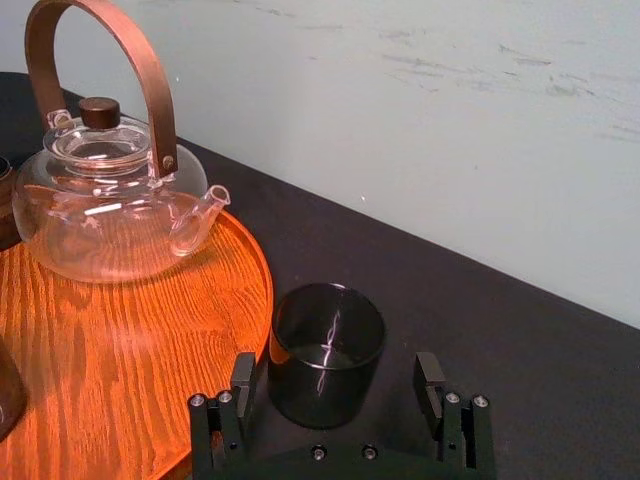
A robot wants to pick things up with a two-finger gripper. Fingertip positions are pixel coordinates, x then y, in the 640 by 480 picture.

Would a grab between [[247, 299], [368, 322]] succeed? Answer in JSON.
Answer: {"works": false, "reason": "slips"}

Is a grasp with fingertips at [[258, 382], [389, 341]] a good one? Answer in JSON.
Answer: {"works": true}

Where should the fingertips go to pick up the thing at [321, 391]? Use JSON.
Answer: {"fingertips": [[253, 340], [395, 368]]}

